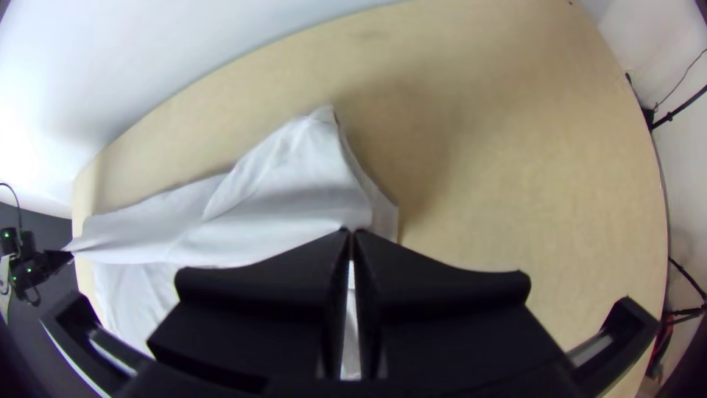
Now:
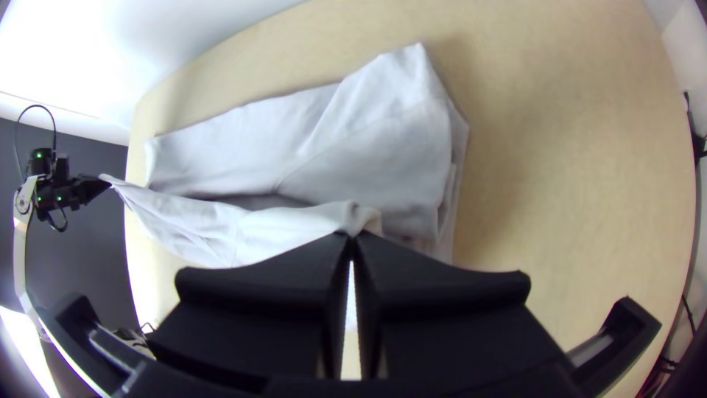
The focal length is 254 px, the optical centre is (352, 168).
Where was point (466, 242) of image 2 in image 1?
hidden
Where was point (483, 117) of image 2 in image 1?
[413, 190]
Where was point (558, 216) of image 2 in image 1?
hidden
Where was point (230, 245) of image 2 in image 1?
hidden
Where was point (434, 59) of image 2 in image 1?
[350, 129]
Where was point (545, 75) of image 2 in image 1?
[480, 123]
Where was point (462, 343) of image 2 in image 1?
on the gripper
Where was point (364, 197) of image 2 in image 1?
hidden
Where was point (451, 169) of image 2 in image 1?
hidden
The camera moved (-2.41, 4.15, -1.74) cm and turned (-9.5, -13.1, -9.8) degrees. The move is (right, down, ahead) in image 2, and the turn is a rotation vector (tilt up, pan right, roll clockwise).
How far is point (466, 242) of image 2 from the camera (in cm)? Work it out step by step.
In image 1: hidden, so can't triangulate
Depth by eye ≈ 18.9 cm
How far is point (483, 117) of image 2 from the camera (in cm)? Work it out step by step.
In image 1: (413, 190)
Lens distortion: too large to triangulate
Depth by eye ≈ 19.4 cm
